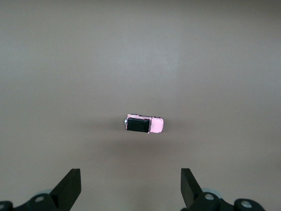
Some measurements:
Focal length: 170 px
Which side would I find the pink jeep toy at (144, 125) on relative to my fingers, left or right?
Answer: right
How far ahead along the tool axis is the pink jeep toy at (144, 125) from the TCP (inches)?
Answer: around 15.4 in
